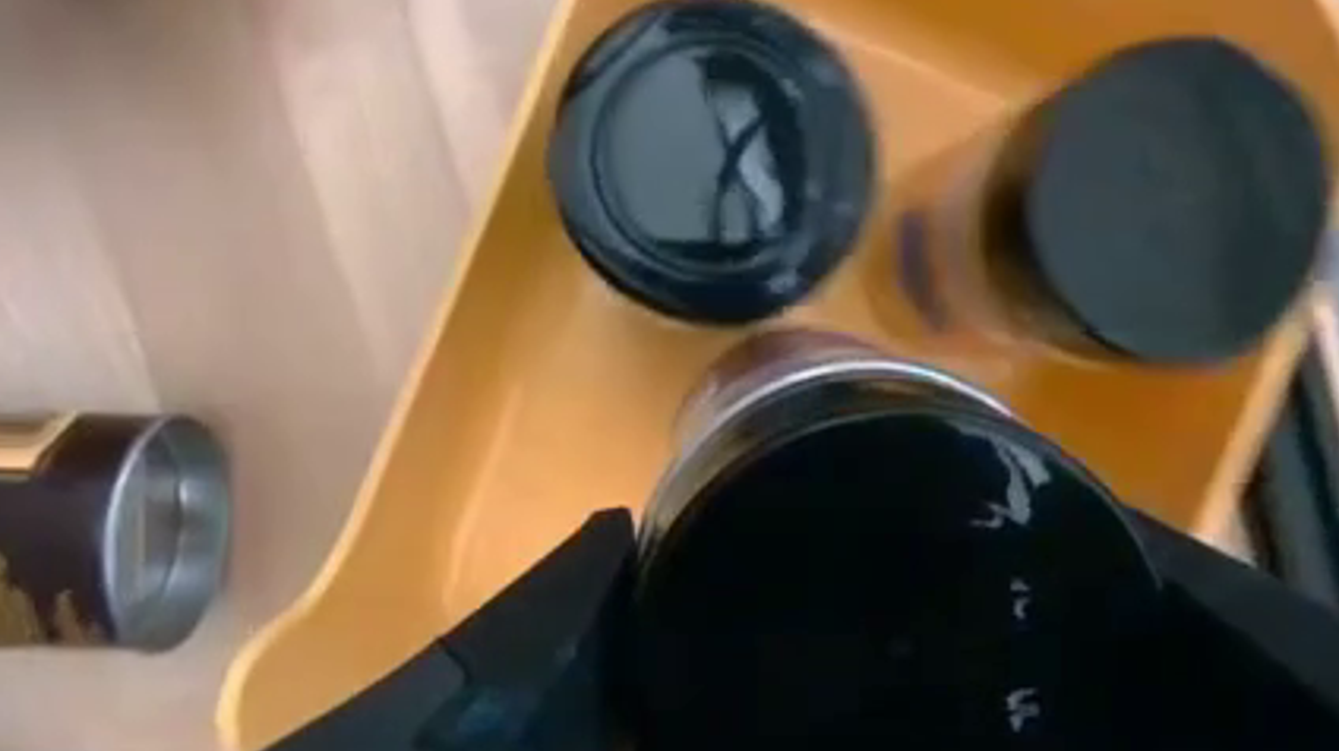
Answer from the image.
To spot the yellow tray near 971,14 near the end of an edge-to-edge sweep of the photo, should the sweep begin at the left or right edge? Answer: Left.
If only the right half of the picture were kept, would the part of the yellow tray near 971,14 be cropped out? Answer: No.
